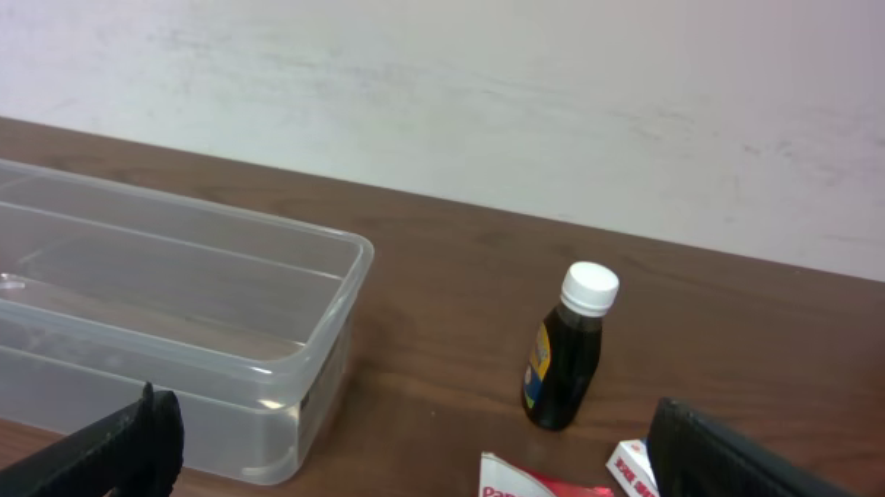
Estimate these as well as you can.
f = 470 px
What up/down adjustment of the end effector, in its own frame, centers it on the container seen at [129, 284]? The gripper should go 91 mm down.
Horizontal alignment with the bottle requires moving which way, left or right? The bottle? right.
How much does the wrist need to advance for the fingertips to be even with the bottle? About 167 mm along the axis.
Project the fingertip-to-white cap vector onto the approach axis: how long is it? 169 mm forward.
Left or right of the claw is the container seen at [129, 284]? I'm going with left.
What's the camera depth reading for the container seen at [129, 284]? Depth: 351 mm.
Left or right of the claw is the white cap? Right, that's it.
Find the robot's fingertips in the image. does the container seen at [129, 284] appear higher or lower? In the image, the container seen at [129, 284] appears higher than the robot's fingertips.
